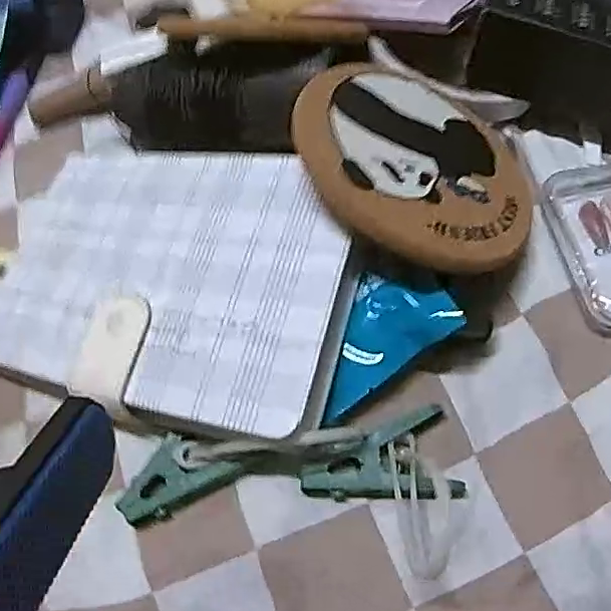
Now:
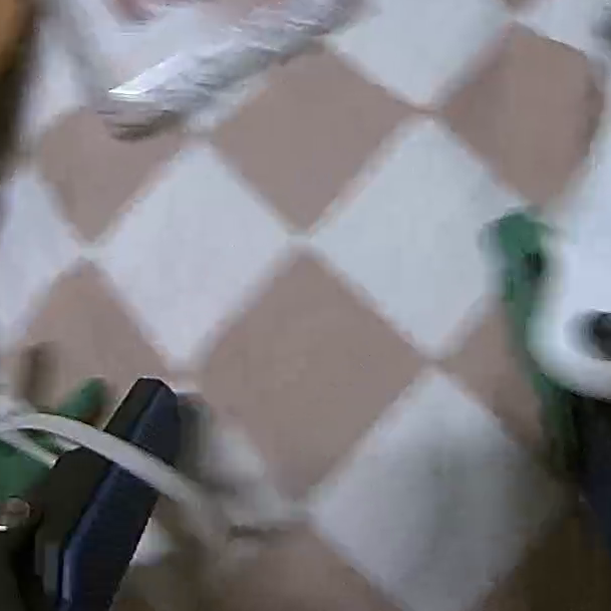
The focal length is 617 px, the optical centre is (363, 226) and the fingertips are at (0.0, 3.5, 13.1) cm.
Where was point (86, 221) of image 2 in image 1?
[568, 381]
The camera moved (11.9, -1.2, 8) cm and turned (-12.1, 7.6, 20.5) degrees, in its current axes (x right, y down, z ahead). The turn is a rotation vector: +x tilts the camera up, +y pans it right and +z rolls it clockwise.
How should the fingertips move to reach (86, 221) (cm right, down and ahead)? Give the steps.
Same point in image 1: (568, 381)
Lens distortion: too large to triangulate
Depth by eye ≈ 13.8 cm
Right of the camera ≈ -6.7 cm
Down from the camera ≈ -0.1 cm
Offset = (right, down, depth) − fingertips = (-6.7, -0.1, 13.8) − (0.0, 3.5, 13.1) = (-6.7, -3.6, 0.7) cm
Would the fingertips close on that exact spot? no
